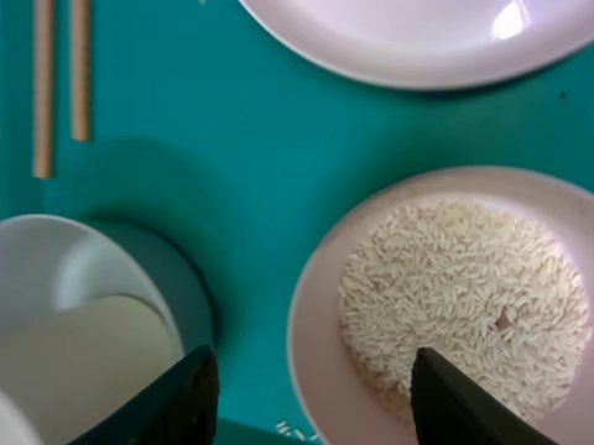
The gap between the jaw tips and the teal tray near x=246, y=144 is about 11.9 centimetres.
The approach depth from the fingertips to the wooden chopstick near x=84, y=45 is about 14.1 centimetres.
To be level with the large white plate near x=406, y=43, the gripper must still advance 10.1 centimetres.
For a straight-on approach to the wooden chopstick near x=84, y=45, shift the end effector 11.3 centimetres left and 6.9 centimetres up.
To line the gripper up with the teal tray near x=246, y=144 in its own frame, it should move 3.1 centimetres left and 2.6 centimetres up.
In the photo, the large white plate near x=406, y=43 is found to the right of the gripper.
